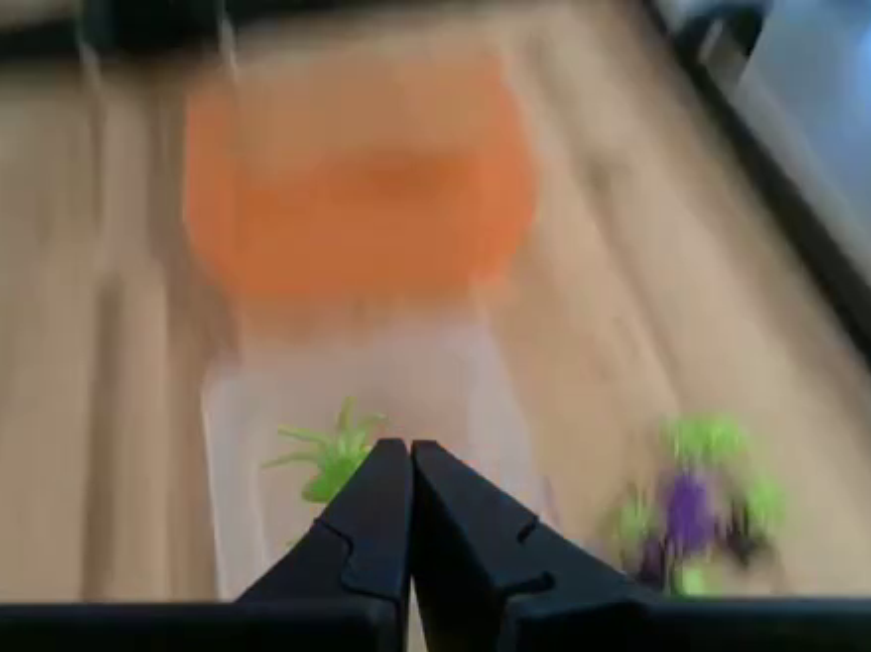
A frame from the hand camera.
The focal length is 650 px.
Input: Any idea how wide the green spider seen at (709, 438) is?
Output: 3.5 cm
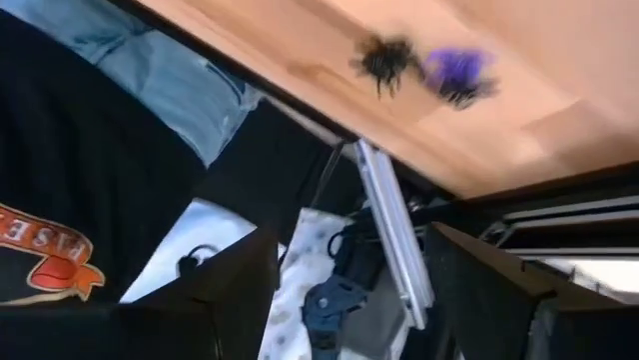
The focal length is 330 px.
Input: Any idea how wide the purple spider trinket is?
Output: 2.6 cm
